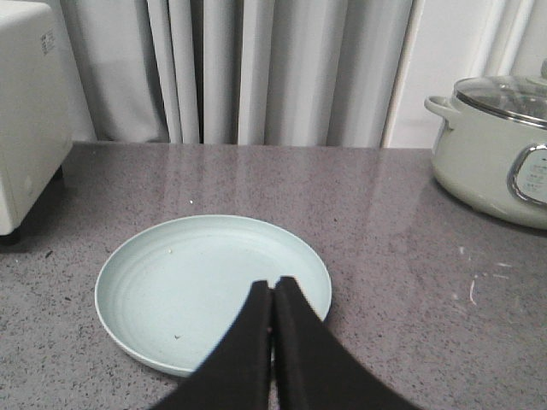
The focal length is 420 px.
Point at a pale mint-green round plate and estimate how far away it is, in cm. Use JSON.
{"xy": [172, 288], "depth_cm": 38.4}
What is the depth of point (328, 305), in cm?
34.8
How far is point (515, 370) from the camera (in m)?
0.34
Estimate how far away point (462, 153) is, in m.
0.55
